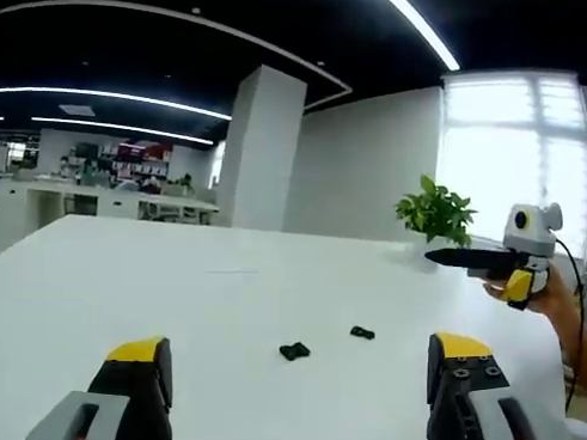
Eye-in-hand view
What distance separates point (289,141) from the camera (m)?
approximately 3.359 metres
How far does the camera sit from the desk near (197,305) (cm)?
approximately 29.9 centimetres
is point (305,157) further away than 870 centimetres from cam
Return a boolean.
false
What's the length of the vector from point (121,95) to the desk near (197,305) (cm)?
approximately 488.3 centimetres
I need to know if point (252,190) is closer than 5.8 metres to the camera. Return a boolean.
true
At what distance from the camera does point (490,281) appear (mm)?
approximately 267 millimetres
